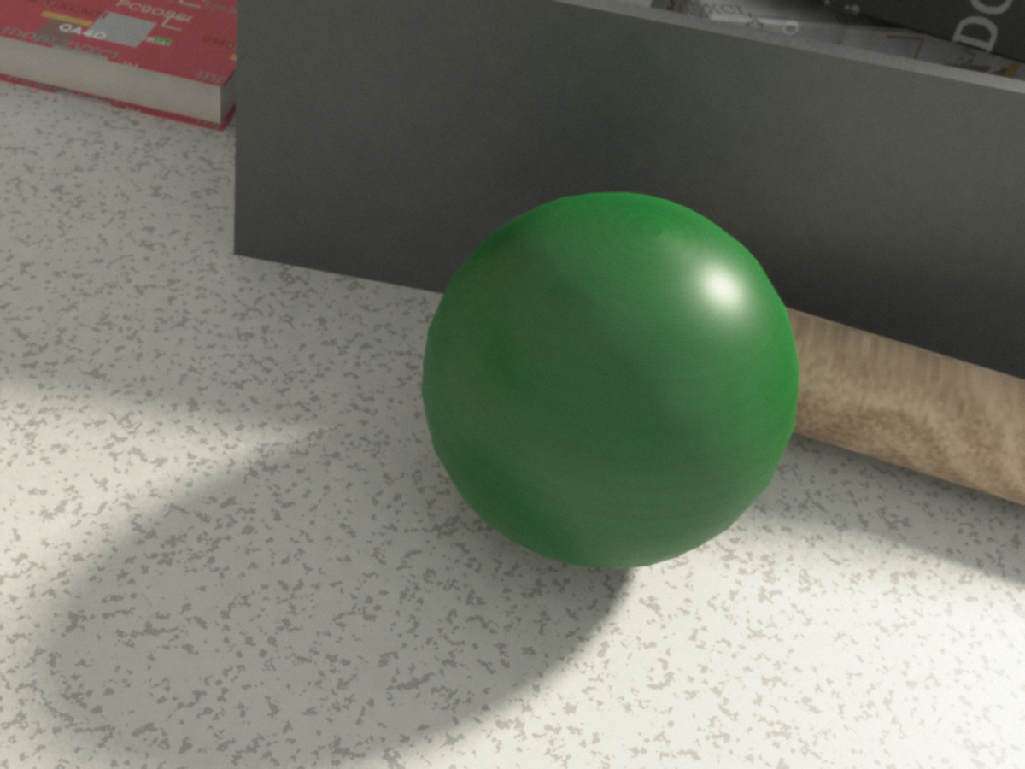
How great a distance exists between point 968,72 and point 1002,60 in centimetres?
12.1

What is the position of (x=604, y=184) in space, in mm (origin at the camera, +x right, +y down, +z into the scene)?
(19, -42, 263)

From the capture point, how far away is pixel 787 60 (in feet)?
0.789

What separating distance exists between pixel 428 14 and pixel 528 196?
45mm

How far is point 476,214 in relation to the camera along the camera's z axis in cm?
27.1

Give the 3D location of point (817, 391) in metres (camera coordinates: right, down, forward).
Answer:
(0.062, 0.001, 0.253)

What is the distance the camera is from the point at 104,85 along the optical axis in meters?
0.319

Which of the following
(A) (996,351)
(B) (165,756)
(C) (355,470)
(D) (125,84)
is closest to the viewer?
(B) (165,756)

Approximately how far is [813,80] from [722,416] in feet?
0.280

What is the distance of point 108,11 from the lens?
0.328 meters

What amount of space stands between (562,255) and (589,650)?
0.072m

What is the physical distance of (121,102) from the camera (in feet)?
1.054

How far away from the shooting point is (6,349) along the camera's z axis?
251 millimetres

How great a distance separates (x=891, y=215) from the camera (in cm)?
26.2

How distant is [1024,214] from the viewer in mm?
258

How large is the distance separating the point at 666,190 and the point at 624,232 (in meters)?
0.068

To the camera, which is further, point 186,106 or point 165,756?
point 186,106

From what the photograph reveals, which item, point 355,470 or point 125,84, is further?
point 125,84

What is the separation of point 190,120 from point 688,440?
0.610ft

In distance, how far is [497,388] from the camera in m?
0.195

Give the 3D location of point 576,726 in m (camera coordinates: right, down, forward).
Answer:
(0.011, 0.057, 0.208)

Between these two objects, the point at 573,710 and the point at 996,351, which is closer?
the point at 573,710

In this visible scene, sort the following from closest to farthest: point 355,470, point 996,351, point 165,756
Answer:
point 165,756 < point 355,470 < point 996,351
